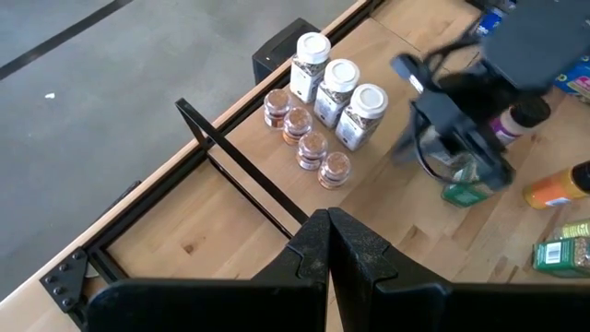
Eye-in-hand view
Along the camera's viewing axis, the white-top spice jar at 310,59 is forty centimetres out.
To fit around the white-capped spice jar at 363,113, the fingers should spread five centimetres.
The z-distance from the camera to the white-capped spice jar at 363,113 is thirty-seven centimetres.
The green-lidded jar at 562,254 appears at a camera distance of forty-one centimetres.
